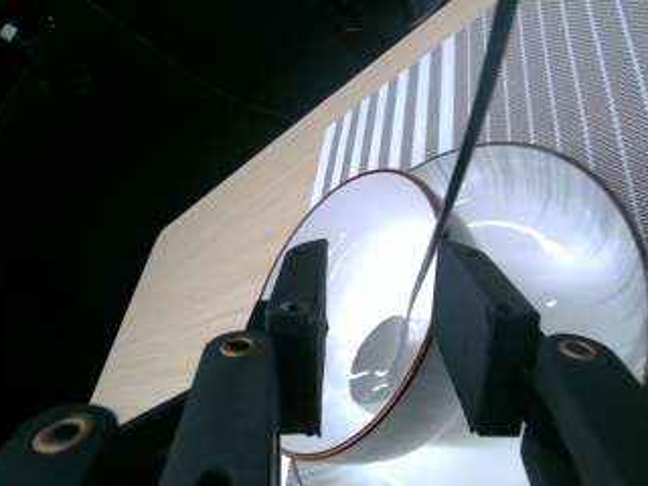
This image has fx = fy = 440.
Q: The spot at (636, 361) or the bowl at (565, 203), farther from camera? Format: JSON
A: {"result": "bowl at (565, 203)"}
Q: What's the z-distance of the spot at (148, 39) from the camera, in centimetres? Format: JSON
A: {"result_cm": 137.4}
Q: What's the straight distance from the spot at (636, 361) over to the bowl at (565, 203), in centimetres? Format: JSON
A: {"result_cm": 7.0}
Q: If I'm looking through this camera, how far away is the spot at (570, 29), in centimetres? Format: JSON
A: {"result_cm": 23.8}
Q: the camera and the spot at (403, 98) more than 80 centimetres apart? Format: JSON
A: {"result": false}
